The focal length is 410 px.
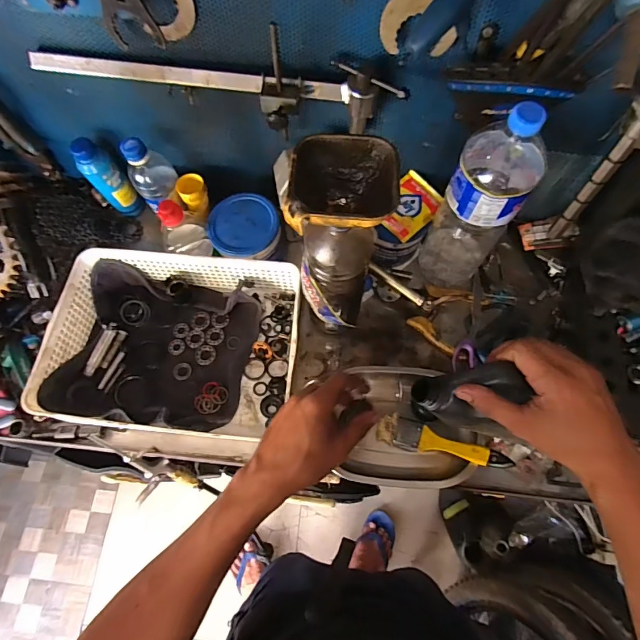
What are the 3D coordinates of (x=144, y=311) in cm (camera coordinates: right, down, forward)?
(-26.7, -1.3, 63.3)

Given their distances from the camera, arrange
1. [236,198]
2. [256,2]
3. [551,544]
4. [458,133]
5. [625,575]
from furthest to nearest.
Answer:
[551,544], [236,198], [458,133], [256,2], [625,575]

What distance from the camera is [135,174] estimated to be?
0.59m

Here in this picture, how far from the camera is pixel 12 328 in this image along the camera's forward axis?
0.61 m

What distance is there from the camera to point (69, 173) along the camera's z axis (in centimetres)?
66.9

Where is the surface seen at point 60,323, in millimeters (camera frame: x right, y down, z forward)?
(-351, 4, 561)

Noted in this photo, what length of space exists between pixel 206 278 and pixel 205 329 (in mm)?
79

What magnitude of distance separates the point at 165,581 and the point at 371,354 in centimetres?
38.4

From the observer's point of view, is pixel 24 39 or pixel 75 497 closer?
pixel 24 39

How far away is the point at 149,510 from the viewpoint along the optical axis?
1.34 m

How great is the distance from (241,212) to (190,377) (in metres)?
0.25

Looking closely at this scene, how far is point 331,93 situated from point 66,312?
0.45m

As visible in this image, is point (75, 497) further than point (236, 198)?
Yes

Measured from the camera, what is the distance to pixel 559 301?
2.104 ft

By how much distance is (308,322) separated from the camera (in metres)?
0.64

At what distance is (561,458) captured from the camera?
36.3cm

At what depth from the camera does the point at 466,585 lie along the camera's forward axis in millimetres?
1041

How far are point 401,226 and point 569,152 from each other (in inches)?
9.36

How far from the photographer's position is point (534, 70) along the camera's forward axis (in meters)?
0.40

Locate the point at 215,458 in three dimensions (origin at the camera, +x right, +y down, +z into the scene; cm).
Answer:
(-14.1, 18.6, 56.0)

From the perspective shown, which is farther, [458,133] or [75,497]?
[75,497]

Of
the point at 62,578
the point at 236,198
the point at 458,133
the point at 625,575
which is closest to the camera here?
the point at 625,575

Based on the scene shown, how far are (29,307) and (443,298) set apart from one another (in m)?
0.63
